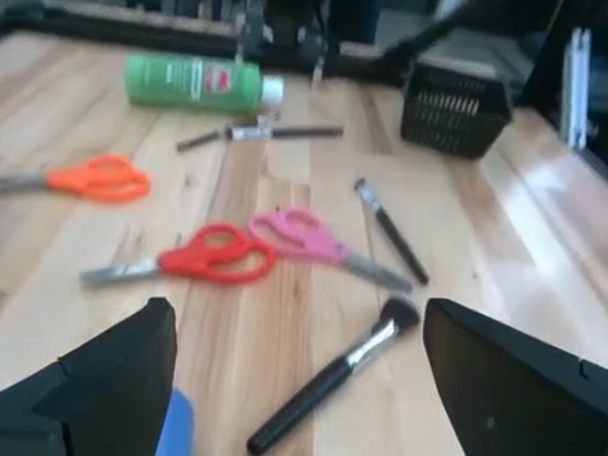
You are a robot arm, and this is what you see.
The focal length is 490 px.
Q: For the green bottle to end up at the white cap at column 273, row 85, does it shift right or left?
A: right
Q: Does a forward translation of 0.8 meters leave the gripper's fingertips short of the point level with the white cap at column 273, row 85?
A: no
